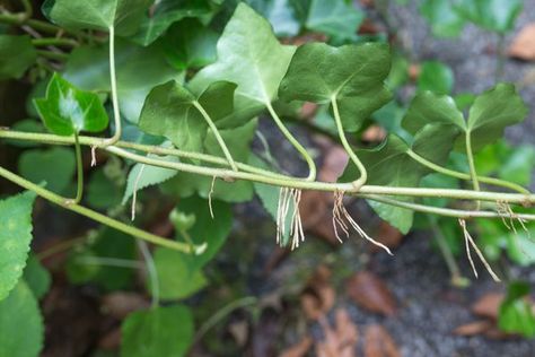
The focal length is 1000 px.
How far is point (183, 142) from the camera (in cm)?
35.7
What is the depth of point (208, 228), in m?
0.458
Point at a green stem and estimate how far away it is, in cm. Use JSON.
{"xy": [113, 92], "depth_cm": 35.7}
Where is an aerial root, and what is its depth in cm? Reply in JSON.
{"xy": [476, 251], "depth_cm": 34.5}
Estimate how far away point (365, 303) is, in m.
0.687
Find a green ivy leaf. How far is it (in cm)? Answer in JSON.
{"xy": [128, 73], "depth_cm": 41.0}
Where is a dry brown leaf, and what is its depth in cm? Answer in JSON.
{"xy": [318, 294], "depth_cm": 69.8}
